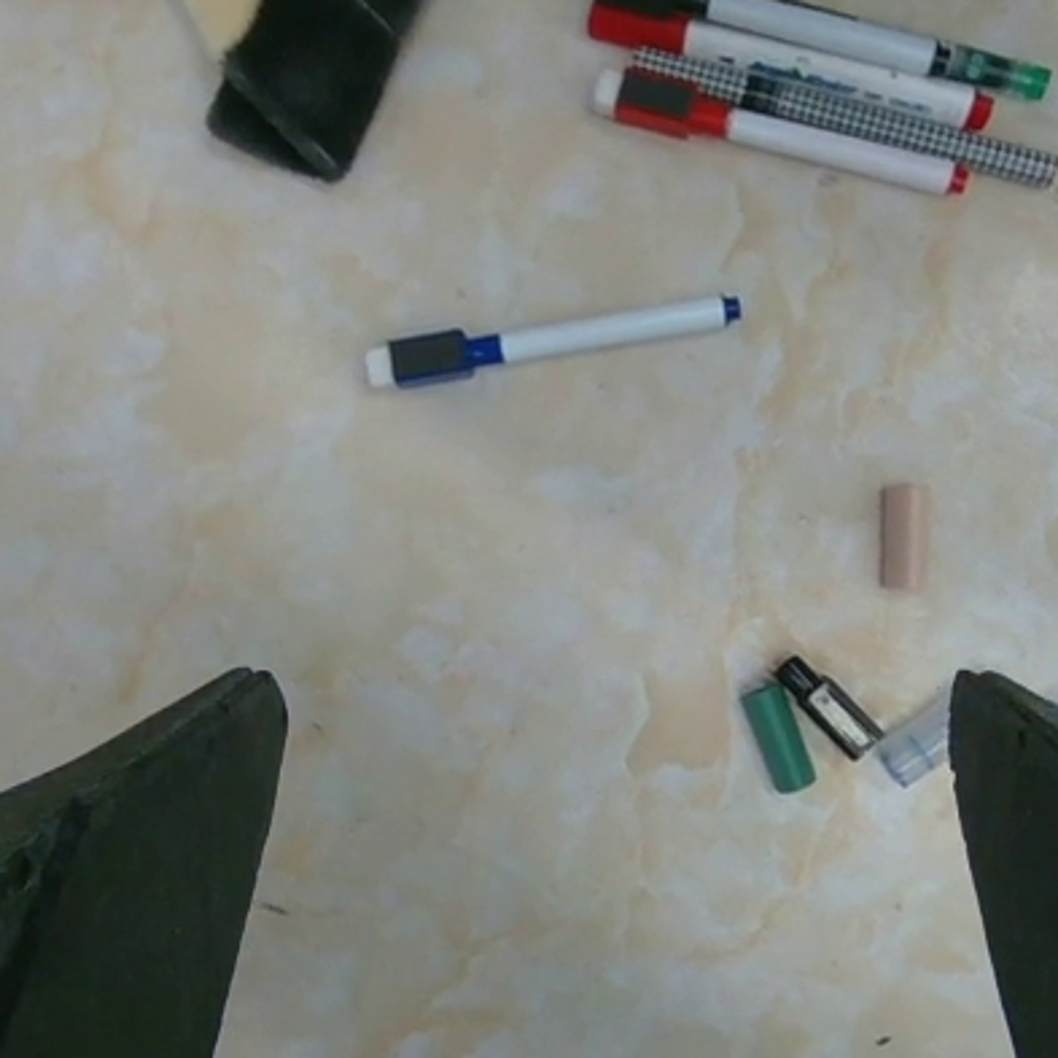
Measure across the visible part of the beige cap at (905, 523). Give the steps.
Actual size ≈ 3.1 cm
Edge pixels: (905, 483), (905, 590)
Size in the image = 590 - 483 = 107 px
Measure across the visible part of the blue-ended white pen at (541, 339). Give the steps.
Actual size ≈ 11.0 cm
Edge pixels: (368, 369), (737, 307)
Size in the image = sqrt((737 - 368)^2 + (369 - 307)^2) = 374 px
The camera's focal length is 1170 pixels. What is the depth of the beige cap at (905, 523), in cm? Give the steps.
Depth = focal length * actual size / size in the image = 1170 * 3.1 / 107 = 33.9 cm
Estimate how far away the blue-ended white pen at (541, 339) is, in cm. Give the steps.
Depth = focal length * actual size / size in the image = 1170 * 11.0 / 374 = 34.4 cm
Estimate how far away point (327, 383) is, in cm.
35.5
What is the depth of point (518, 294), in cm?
35.3
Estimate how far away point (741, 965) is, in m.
0.339
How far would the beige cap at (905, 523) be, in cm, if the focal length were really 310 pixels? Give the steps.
Depth = focal length * actual size / size in the image = 310 * 3.1 / 107 = 9.0 cm
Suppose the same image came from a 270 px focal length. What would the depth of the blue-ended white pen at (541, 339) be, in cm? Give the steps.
Depth = focal length * actual size / size in the image = 270 * 11.0 / 374 = 7.9 cm
